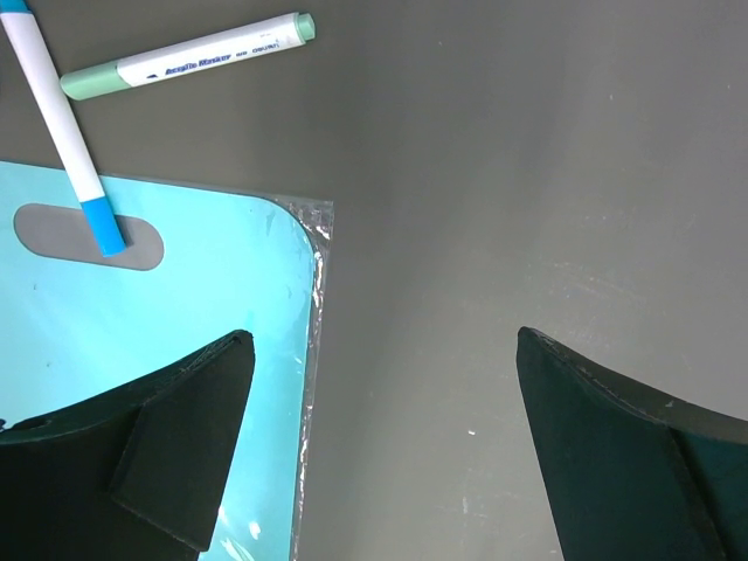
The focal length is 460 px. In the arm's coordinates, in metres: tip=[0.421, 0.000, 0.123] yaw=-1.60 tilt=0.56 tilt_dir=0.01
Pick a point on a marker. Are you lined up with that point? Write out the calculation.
Marker: at (284, 32)
Going straight down, the gripper lands at: (389, 258)
Gap right in the image ≈ -0.046 m
Gap up in the image ≈ 0.108 m
Image right, in the arm's axes = (cos(yaw), sin(yaw)) = (cos(-1.60), sin(-1.60)) = (-0.029, -1.000)
Image up, in the arm's axes = (-sin(yaw), cos(yaw)) = (1.000, -0.029)
Move = gap right × image right + gap up × image up = -0.046 × (-0.029, -1.000) + 0.108 × (1.000, -0.029) = (0.109, 0.043) m
New position = tip + move = (0.421, 0.000) + (0.109, 0.043) = (0.530, 0.043) m
Length of the move = √(0.109² + 0.043²) = 0.117 m
Lined up (within 0.02 m)? 0.117 ≥ 0.02, so no
